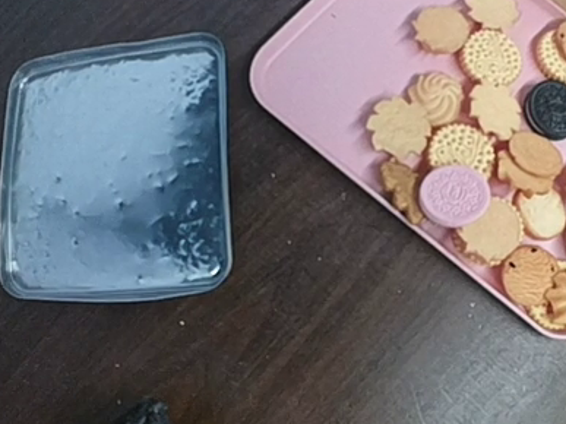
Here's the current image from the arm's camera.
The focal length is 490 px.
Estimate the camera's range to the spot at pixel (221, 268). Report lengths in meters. The spot at pixel (221, 268) lies at roughly 0.326 meters from the camera.
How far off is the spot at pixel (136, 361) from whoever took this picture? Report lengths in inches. Looking through the camera, the spot at pixel (136, 361) is about 12.8 inches away.
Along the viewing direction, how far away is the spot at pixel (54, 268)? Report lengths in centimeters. The spot at pixel (54, 268) has a depth from the camera of 33.6 centimeters.
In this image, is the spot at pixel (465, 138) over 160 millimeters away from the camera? yep
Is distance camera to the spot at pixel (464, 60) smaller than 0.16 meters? nope
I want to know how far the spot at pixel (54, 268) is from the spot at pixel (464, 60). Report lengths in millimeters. The estimated distance from the spot at pixel (464, 60) to the spot at pixel (54, 268) is 333 millimeters.
